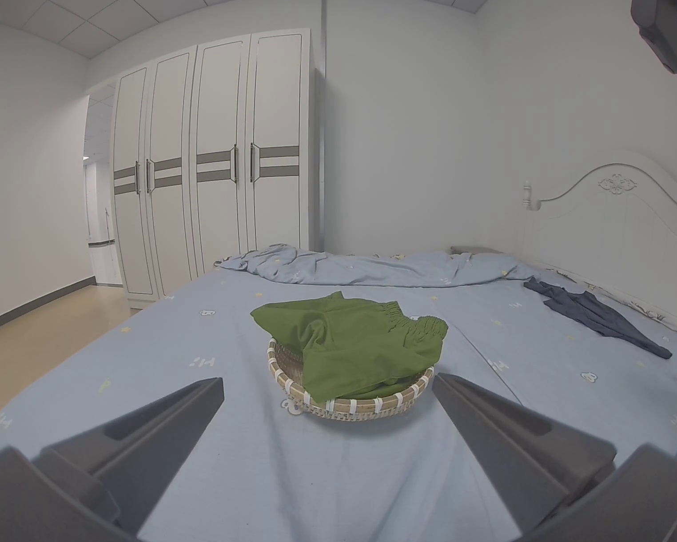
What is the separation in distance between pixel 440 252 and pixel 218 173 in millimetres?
1424

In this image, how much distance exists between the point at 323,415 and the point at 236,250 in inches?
54.08

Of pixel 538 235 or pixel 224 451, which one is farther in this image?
pixel 538 235

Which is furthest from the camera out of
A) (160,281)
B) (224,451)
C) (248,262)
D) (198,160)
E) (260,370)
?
(160,281)

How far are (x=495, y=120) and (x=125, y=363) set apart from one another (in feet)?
8.769

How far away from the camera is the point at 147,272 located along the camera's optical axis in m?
1.444

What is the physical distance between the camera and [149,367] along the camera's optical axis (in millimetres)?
351

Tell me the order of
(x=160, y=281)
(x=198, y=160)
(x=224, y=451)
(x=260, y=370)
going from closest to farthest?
(x=224, y=451) → (x=260, y=370) → (x=198, y=160) → (x=160, y=281)

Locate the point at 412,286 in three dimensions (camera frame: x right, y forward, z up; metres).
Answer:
(0.294, 0.890, -0.061)

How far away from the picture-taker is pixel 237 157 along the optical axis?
49.52 inches

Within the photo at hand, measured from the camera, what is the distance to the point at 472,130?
1.687 metres

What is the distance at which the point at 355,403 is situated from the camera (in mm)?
238

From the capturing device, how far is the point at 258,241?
1.411m

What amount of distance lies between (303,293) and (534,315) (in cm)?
79.5

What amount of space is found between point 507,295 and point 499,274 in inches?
9.31

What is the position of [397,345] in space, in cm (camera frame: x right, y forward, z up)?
(8.4, 31.2, -10.5)

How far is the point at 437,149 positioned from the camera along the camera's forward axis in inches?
68.25

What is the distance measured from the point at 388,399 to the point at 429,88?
230.7 cm

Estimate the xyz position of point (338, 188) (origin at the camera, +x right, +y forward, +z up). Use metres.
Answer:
(0.002, 1.821, 0.675)

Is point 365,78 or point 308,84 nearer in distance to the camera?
point 308,84

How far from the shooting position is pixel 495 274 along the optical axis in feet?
3.200

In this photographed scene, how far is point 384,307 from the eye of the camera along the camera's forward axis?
448 millimetres
